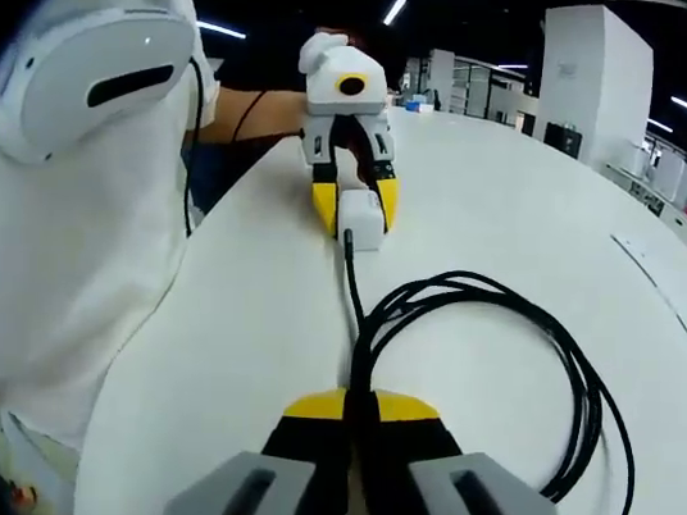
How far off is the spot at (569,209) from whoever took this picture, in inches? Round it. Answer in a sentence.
Relative to the camera, the spot at (569,209) sits at a depth of 13 inches.
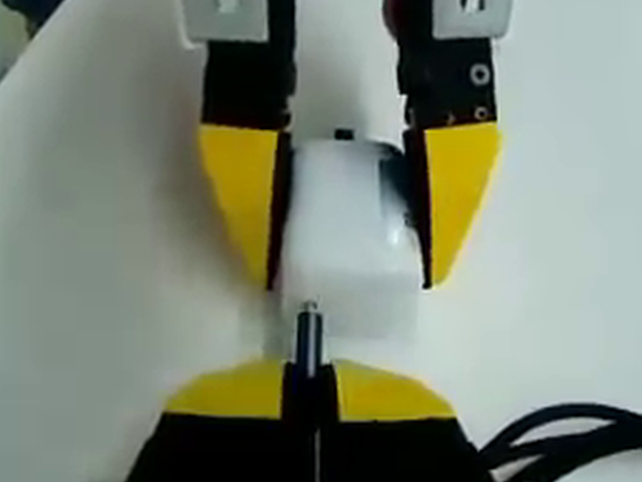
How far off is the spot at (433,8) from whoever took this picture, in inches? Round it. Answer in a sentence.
Relative to the camera, the spot at (433,8) sits at a depth of 5 inches.
